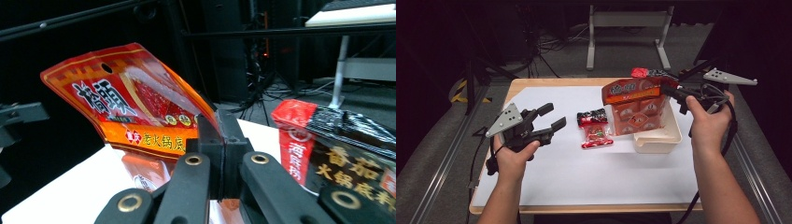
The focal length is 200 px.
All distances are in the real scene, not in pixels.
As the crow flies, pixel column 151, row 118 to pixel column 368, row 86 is 2195 mm.
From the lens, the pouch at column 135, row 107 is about 157 mm away.
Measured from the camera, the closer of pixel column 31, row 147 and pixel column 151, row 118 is pixel column 151, row 118.
